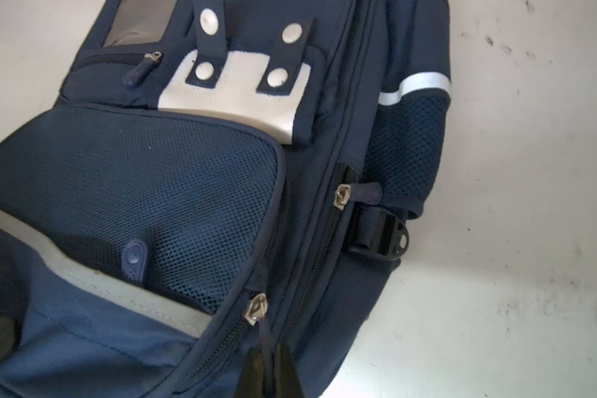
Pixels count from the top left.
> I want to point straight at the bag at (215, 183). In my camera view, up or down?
Up, in the image.
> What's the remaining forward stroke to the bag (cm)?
Approx. 6.4 cm.
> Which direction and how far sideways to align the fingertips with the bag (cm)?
It comes to 2.7 cm to the left.
